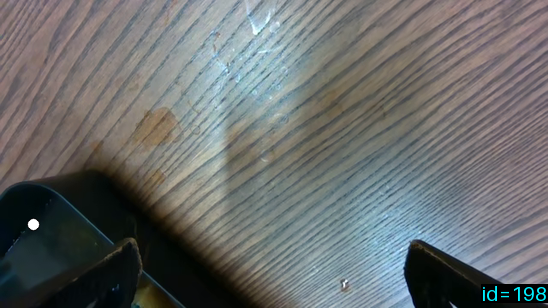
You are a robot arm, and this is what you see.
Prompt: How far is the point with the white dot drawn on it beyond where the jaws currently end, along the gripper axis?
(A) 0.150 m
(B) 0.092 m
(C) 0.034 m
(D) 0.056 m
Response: (B)

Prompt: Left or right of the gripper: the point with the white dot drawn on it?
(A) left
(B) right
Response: (A)

